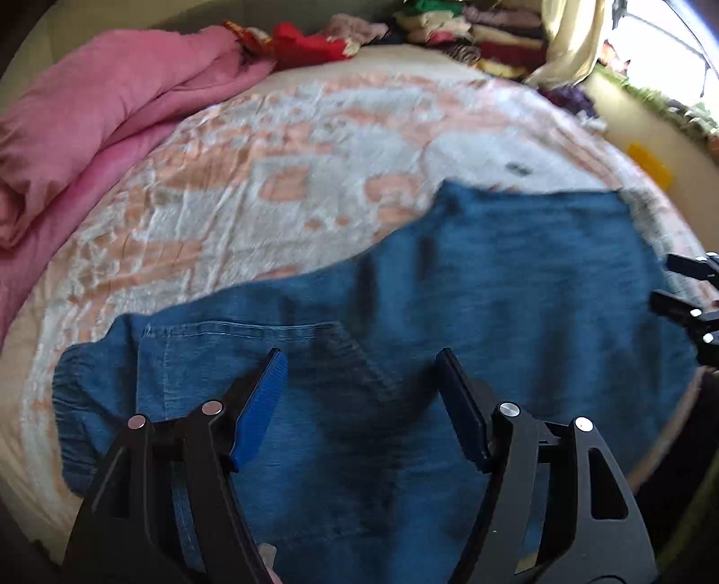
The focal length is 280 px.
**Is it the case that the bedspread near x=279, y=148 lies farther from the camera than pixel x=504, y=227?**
Yep.

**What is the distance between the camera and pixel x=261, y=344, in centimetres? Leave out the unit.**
12.0

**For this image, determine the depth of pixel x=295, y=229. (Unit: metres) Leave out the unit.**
0.192

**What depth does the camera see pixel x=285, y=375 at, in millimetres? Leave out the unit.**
109

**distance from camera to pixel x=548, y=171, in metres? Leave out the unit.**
0.246

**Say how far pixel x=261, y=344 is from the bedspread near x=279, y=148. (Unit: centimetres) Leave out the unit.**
22.6

